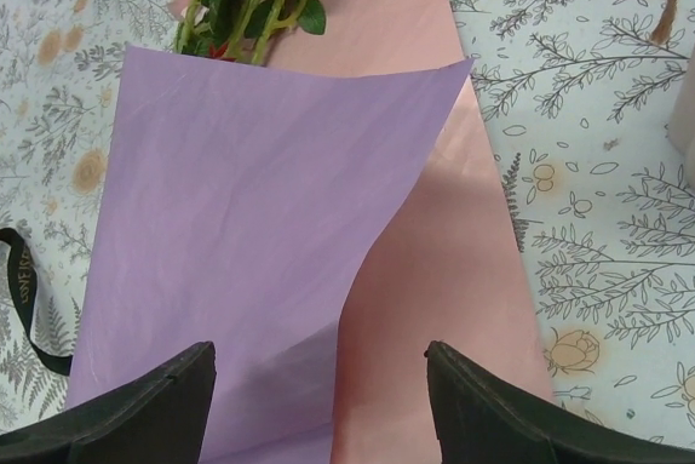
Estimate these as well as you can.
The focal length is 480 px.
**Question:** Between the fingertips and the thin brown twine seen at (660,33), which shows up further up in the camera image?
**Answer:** the thin brown twine seen at (660,33)

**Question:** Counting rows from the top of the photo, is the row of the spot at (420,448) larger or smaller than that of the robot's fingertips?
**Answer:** larger

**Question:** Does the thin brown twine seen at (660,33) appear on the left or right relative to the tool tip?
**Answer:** right

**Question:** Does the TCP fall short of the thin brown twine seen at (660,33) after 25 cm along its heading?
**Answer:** no

